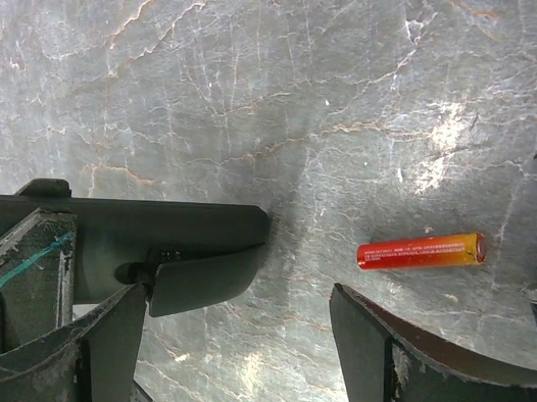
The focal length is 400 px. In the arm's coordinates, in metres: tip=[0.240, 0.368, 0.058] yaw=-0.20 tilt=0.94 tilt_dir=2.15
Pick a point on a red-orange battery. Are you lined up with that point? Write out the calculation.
Red-orange battery: pixel (449, 250)
Where the gripper would land, going straight down: (309, 263)
Gap right in the image ≈ 0.061 m
Gap up in the image ≈ 0.021 m
Image right, in the arm's axes = (cos(yaw), sin(yaw)) = (cos(-0.20), sin(-0.20)) = (0.980, -0.199)
Image up, in the arm's axes = (-sin(yaw), cos(yaw)) = (0.199, 0.980)
Move = gap right × image right + gap up × image up = 0.061 × (0.980, -0.199) + 0.021 × (0.199, 0.980) = (0.064, 0.008) m
Target = tip + move = (0.240, 0.368) + (0.064, 0.008) = (0.304, 0.376) m
Distance to move = √(0.064² + 0.008²) = 0.064 m
Lined up (within 0.02 m)? 0.064 ≥ 0.02, so no
